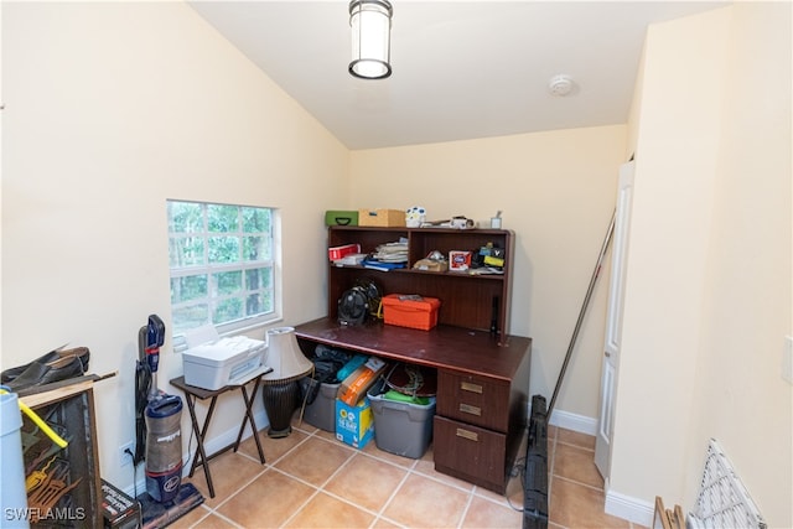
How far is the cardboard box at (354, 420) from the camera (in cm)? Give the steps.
Edge pixels: (361, 400), (361, 449)
Physical size ≈ 33.2 cm
Size in the image = 449 − 400 = 49 px
Focal length ≈ 360 px
Distance from the camera = focal length × physical size / size in the image = 360 × 33.2 / 49 = 243.9 cm
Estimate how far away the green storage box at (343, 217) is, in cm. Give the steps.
Edge pixels: (324, 218), (358, 218)
Physical size ≈ 27.9 cm
Size in the image = 358 − 324 = 34 px
Distance from the camera = focal length × physical size / size in the image = 360 × 27.9 / 34 = 295.4 cm
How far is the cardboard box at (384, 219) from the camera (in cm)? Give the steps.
Edge pixels: (358, 217), (405, 217)
Physical size ≈ 37.7 cm
Size in the image = 405 − 358 = 47 px
Distance from the camera = focal length × physical size / size in the image = 360 × 37.7 / 47 = 288.8 cm
